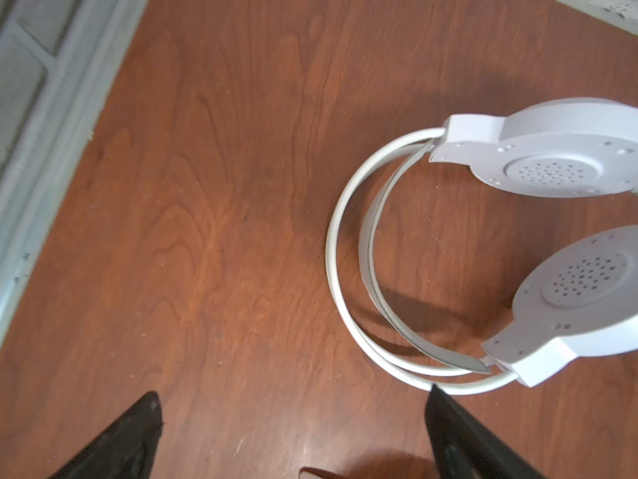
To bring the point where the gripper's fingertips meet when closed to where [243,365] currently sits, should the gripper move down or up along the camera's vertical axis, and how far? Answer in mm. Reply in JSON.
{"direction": "down", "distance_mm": 42}

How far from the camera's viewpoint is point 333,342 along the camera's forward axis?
0.224 meters

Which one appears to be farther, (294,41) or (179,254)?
(294,41)

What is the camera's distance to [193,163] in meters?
0.224

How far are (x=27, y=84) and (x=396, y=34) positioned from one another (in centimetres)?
34.7

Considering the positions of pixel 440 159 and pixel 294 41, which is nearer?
pixel 440 159

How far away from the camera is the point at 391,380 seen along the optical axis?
22.8 cm

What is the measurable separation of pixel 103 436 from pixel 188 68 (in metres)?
0.262

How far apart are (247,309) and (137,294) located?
0.090m

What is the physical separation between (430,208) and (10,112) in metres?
0.387

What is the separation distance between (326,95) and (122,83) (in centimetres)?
17.9

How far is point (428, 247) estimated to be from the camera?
0.811ft

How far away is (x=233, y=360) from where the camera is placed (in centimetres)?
21.0

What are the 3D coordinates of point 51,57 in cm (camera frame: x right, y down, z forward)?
(-25.9, -16.5, 24.3)

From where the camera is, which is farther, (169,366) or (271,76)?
(271,76)

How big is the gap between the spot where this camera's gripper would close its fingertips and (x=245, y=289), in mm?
138

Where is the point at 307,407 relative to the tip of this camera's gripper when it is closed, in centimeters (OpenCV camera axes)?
(-0.1, 7.4, 12.3)

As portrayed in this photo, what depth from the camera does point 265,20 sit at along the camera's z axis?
250mm

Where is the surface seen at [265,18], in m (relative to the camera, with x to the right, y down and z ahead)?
(-0.050, -0.190, 0.251)

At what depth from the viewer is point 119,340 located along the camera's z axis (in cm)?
19.9

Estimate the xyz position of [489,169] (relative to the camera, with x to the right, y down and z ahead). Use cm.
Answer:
(13.7, -5.2, 23.3)

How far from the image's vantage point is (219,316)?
8.37 inches

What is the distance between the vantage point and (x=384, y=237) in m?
0.242

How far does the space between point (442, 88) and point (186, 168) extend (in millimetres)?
245

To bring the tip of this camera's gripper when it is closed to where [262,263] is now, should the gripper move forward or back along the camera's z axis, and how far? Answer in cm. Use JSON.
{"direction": "forward", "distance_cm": 13.1}
